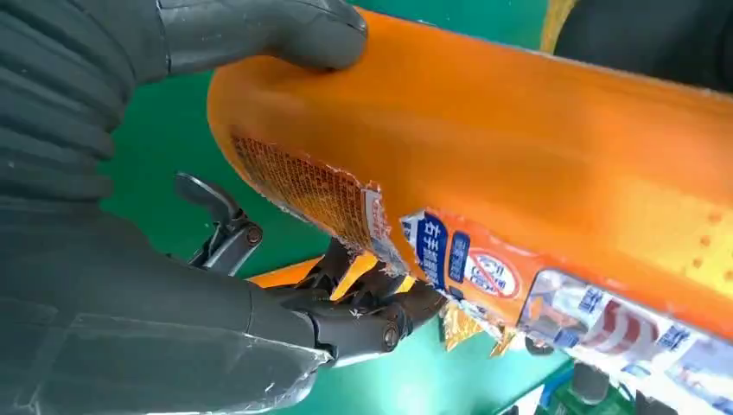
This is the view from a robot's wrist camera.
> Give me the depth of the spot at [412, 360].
48.6 centimeters
